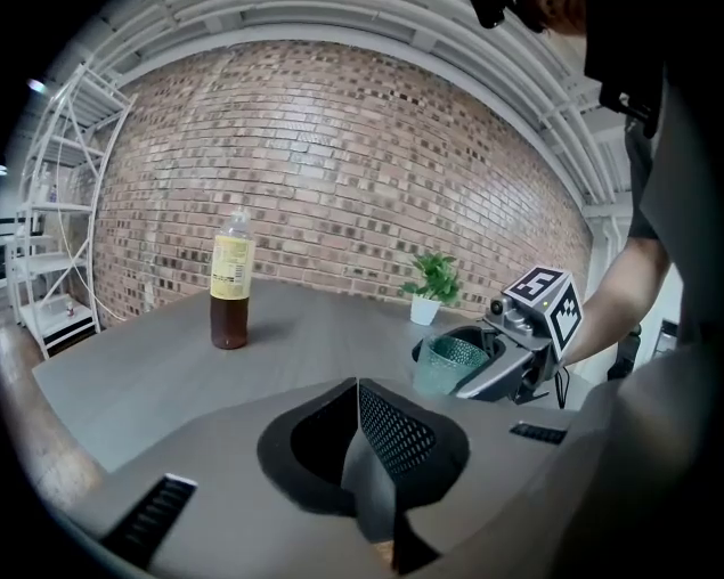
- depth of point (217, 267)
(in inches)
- It's roughly 7.6 inches from the lens.
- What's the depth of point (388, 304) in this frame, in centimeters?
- 79.8 centimeters, roughly.
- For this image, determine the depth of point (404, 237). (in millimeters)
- Close to 827 millimeters.
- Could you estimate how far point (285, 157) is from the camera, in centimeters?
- Roughly 64.8 centimeters.
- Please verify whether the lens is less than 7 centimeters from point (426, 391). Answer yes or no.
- No.
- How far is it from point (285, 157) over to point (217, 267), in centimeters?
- Close to 75.6 centimeters.
